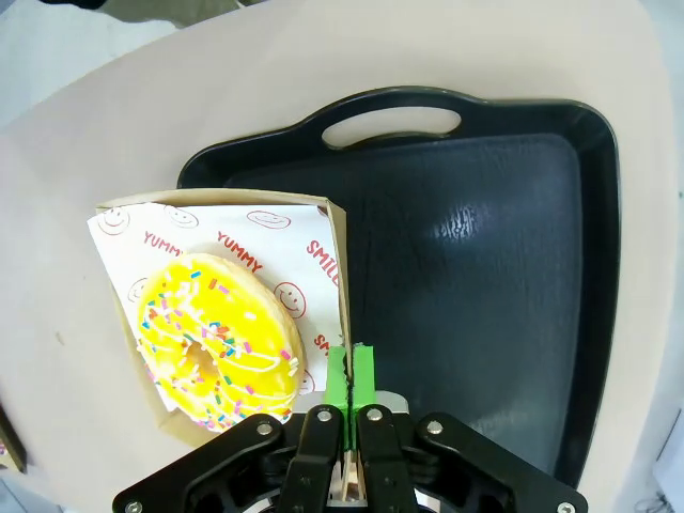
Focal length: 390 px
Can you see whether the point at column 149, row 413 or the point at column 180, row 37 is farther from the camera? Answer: The point at column 149, row 413, by depth.
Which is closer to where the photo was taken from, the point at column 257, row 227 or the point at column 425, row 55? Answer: The point at column 257, row 227 is closest.
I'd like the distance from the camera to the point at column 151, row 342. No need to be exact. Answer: Looks like 15 cm.
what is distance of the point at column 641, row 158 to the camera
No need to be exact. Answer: Roughly 21 cm.
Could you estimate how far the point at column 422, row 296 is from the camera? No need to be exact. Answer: Estimated at 26 cm.
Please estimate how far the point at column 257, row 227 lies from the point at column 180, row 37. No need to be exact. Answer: 20 cm
